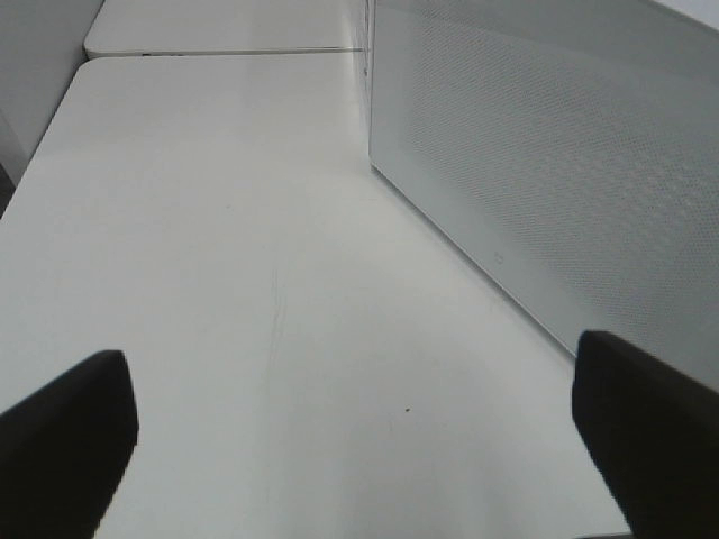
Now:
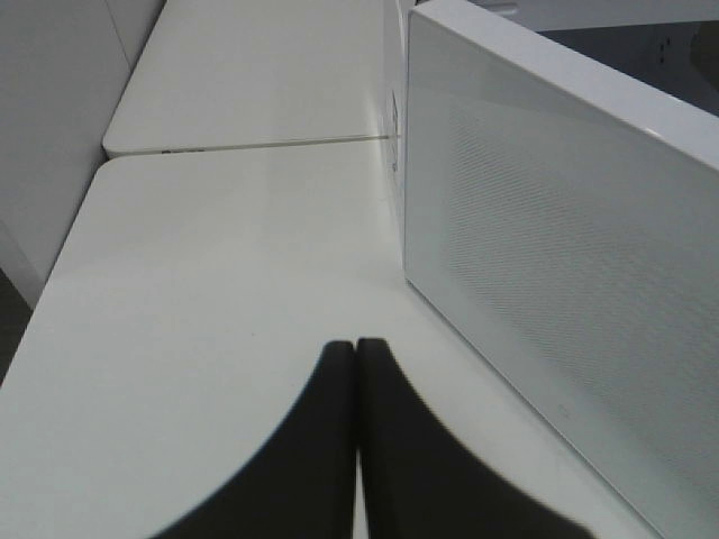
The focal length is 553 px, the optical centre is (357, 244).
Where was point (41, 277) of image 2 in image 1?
[25, 153]
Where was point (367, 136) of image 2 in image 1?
[341, 48]
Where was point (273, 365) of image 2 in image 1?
[246, 232]
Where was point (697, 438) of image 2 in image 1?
[599, 249]
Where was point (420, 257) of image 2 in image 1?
[383, 139]
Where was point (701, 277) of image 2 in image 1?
[602, 92]
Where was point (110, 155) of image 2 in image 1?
[91, 55]
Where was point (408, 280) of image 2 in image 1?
[373, 166]
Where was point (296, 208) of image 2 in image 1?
[270, 107]
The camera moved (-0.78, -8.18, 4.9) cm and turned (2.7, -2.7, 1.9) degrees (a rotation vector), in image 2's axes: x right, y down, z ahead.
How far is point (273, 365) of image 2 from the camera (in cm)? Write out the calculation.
Same point in image 1: (246, 232)
Lens distortion: small
Without the rotation = (246, 232) rotated by (-2.7, 2.7, -1.9) degrees = (273, 261)
Shift in y = 261 − 365 = -104 px
Pixels from centre = 261 − 244 = 17 px
Depth = (focal length × move down − pixels from centre × move ahead) / shift = (553 × (-8.18) − 17 × 4.9) / (-104) = (-4523.54 − 83.3) / (-104) = -4606.84 / (-104) = 44.3 cm
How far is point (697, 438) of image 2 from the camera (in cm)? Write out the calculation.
Same point in image 1: (599, 249)
Lens distortion: small
Without the rotation = (599, 249) rotated by (-2.7, 2.7, -1.9) degrees = (632, 267)
Shift in y = 267 − 438 = -171 px
Pixels from centre = 267 − 244 = 23 px
Depth = (focal length × move down − pixels from centre × move ahead) / shift = (553 × (-8.18) − 23 × 4.9) / (-171) = (-4523.54 − 112.7) / (-171) = -4636.24 / (-171) = 27.1 cm
